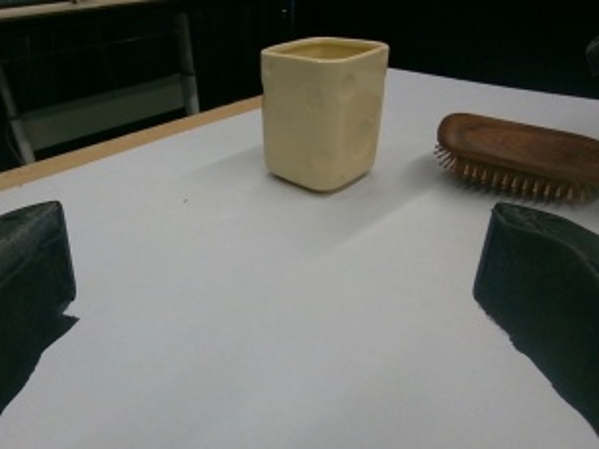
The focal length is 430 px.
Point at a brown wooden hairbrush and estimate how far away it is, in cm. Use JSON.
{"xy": [539, 163], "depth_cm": 31.1}
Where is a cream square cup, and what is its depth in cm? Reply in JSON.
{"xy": [322, 73], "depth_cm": 30.4}
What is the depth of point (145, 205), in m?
0.365
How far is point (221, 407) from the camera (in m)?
0.198
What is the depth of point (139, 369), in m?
0.218
